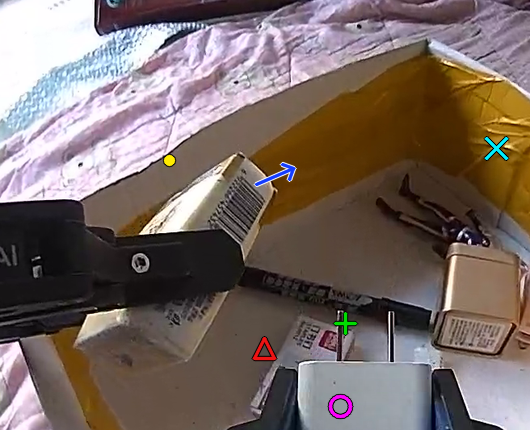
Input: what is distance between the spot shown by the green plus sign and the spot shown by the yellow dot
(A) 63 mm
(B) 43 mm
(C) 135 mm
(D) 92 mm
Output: (C)
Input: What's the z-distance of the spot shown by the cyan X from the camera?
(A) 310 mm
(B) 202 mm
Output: (A)
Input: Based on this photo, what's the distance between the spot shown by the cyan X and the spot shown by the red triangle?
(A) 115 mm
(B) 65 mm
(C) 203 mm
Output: (C)
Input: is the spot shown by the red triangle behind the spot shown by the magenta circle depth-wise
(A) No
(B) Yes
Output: (B)
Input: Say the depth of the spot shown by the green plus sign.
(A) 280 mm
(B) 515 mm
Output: (A)
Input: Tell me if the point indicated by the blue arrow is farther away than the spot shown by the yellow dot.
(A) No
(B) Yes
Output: (B)
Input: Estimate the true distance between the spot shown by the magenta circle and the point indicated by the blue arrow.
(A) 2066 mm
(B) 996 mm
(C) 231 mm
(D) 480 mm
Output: (C)
